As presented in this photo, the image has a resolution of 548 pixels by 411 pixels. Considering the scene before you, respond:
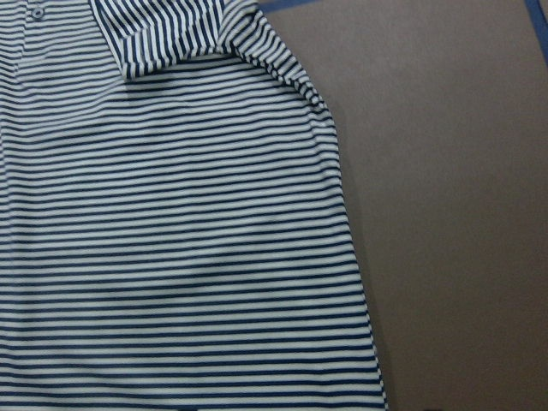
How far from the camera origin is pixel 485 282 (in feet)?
0.770

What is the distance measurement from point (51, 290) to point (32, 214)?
0.200ft

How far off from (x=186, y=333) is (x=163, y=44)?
0.225 meters

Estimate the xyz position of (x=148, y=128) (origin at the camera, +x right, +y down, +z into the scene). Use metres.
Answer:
(-0.097, -0.059, 0.305)

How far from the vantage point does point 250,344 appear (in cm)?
25.1

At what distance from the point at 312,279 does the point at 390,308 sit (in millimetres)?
50

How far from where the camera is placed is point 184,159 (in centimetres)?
29.4

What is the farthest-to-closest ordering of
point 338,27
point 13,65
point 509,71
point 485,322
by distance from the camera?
1. point 13,65
2. point 338,27
3. point 509,71
4. point 485,322

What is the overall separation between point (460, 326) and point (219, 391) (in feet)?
0.496

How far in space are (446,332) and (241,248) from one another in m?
0.135

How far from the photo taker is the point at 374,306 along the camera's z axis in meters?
0.242

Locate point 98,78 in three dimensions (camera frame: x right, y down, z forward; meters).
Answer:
(-0.147, -0.105, 0.330)

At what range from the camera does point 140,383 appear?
0.846ft

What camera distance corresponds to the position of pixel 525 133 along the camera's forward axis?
0.814 ft

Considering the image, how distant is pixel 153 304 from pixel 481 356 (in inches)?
8.12

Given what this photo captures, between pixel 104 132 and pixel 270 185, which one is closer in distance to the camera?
pixel 270 185

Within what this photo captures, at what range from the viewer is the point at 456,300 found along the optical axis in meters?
0.235

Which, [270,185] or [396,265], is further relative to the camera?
[270,185]

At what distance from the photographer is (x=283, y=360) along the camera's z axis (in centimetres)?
24.6

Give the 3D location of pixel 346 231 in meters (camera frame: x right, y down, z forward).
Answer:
(0.046, 0.018, 0.256)

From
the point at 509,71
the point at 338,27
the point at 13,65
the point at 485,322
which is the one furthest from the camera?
the point at 13,65

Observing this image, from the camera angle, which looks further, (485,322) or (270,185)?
(270,185)

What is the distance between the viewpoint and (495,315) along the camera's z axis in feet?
0.758
